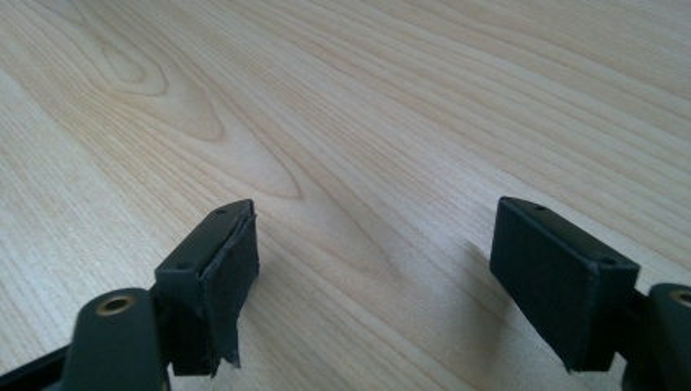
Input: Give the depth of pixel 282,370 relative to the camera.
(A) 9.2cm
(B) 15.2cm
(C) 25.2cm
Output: (A) 9.2cm
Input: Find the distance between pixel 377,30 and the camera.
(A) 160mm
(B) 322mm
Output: (A) 160mm
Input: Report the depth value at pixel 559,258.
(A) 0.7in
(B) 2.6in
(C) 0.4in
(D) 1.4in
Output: (B) 2.6in
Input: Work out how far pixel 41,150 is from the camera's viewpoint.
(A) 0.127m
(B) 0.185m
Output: (A) 0.127m
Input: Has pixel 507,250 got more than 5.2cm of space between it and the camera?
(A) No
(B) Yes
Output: (B) Yes
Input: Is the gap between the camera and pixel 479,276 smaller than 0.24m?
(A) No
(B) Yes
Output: (B) Yes
